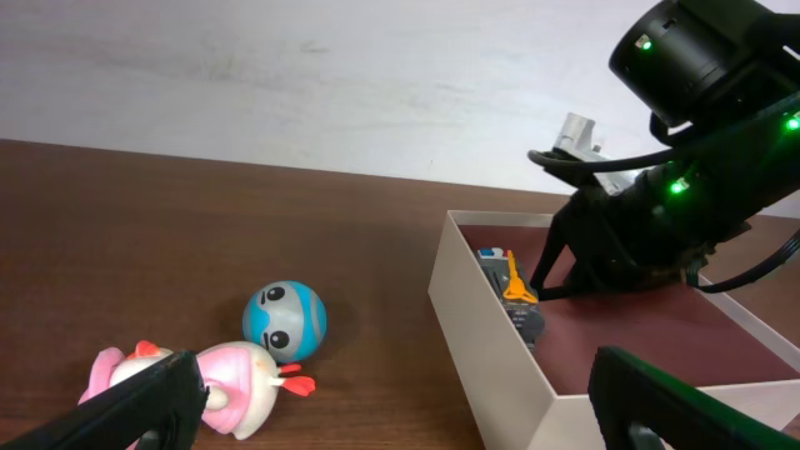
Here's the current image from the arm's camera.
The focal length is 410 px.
From the wrist cam's point of view, where is the pink-white duck toy at 240,370 relative to the gripper's aim, horizontally and vertically in cm? A rough figure will do. Say it as you would aloud. Left nine centimetres, then down eleven centimetres
what sideways move puts the gripper in line with the blue toy at 284,323 in cm? A rough figure will do. Say it as you would aloud. Left eight centimetres
fingertips to the blue toy at 284,323, forward component along the approach axis only in cm? A rough figure will do. Say it as you would aloud. Fourteen centimetres
Find the depth of the pink-white duck toy at 240,370. (in cm) A rough figure will do. Say it as you would aloud. Twenty-three centimetres
